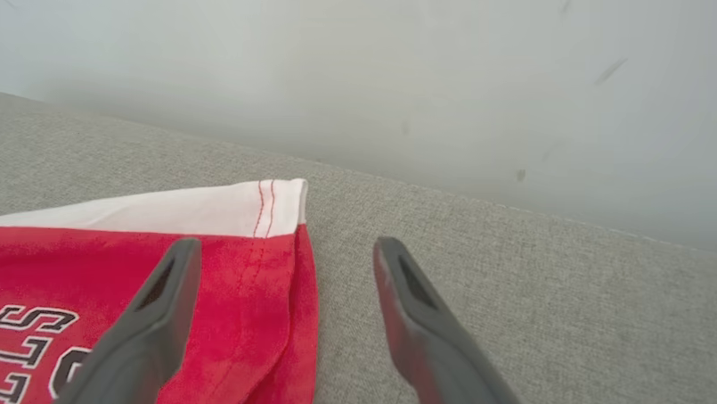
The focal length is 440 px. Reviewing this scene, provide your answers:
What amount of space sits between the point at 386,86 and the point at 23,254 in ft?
0.773

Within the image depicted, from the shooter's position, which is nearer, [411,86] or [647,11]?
[647,11]

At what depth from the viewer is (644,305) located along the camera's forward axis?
18.1 cm

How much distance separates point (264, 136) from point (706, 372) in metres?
0.330

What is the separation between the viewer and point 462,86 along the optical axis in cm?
28.6

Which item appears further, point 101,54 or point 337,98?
point 101,54

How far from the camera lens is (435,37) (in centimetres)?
26.8

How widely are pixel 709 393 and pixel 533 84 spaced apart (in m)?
0.174

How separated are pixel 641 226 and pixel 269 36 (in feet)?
0.934

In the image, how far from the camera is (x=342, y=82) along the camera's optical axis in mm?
317

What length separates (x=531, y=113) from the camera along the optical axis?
28.2cm

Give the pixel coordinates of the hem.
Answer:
(274, 258)

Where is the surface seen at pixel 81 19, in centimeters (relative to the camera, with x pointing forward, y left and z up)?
(37.8, 26.0, 17.3)

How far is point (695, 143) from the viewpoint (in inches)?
10.16

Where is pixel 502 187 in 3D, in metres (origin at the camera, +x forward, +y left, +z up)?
(0.332, -0.102, 0.010)

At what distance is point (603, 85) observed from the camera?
0.254 m

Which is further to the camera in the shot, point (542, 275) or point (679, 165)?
point (679, 165)

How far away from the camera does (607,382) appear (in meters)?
0.156
